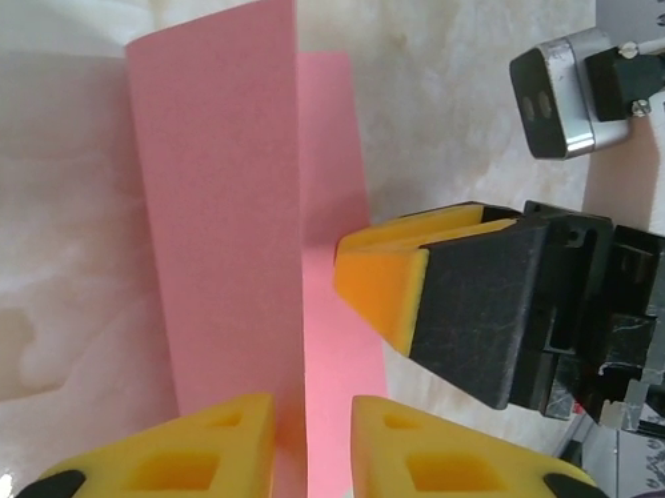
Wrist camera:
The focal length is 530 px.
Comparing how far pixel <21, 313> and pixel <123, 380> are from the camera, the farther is pixel <123, 380>.
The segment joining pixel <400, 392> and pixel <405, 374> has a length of 0.9 cm.
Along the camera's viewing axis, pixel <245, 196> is 10.5 cm out.
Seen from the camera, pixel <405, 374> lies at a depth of 27.7 cm.
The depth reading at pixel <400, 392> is 27.3 cm.
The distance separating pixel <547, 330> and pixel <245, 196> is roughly 10.1 cm.
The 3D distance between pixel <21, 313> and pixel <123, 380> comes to 3.6 cm.
